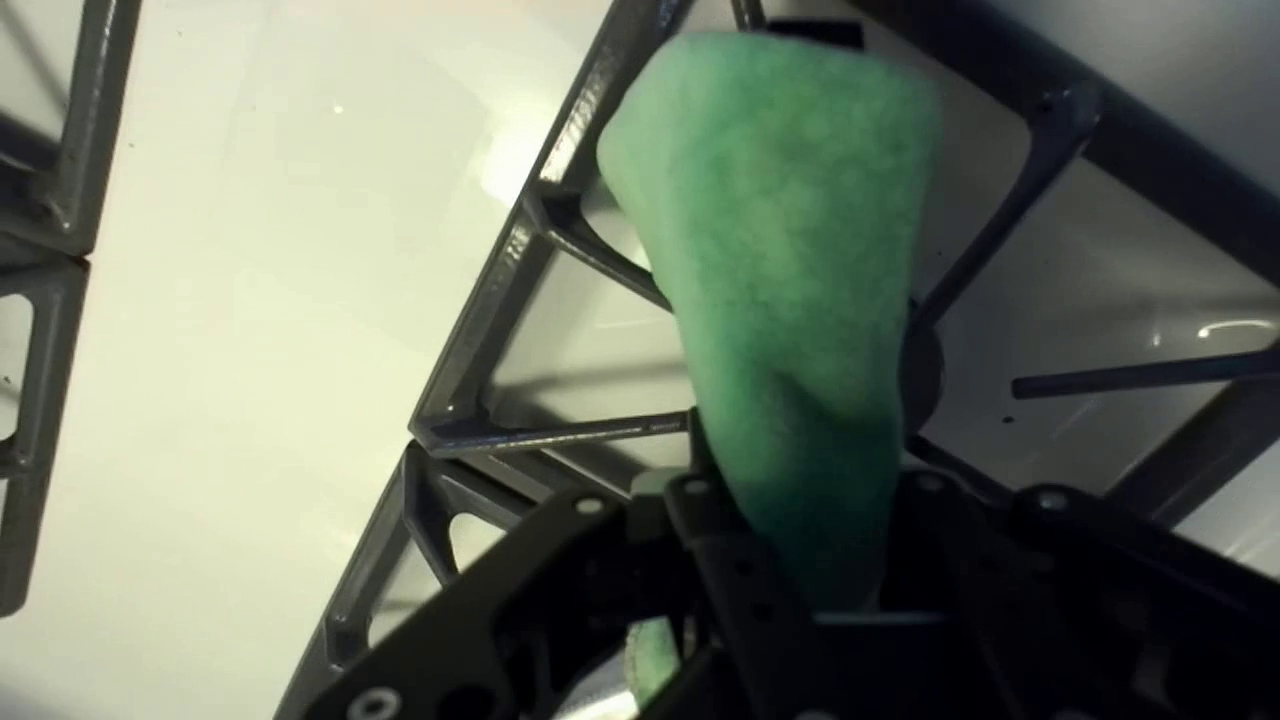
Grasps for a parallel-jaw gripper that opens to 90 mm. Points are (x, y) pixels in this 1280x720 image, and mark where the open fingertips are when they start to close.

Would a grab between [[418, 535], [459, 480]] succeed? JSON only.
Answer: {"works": true}

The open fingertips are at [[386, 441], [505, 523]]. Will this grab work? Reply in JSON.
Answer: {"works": false, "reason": "slips"}

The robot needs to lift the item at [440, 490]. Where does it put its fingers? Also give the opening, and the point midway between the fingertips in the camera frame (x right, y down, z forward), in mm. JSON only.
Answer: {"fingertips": [[371, 464], [490, 542]], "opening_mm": 59, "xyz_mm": [-89, 58, 306]}

